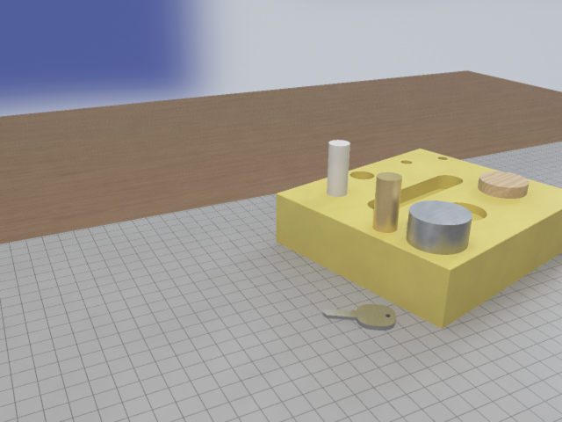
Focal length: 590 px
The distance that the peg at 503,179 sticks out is 10 millimetres.
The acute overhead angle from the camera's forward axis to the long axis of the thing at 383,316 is 83 degrees.
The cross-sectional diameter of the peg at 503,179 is 41 millimetres.
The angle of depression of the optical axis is 23 degrees.
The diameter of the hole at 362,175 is 23 millimetres.
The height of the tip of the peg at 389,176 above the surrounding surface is 41 millimetres.
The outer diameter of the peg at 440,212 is 43 millimetres.
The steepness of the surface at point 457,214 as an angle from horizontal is 0 degrees.
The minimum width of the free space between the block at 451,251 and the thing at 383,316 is 11 millimetres.
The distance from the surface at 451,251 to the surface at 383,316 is 65 millimetres.
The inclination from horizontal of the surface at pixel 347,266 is 90 degrees.
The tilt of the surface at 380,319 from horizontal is 1 degree.
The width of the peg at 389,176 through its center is 18 millimetres.
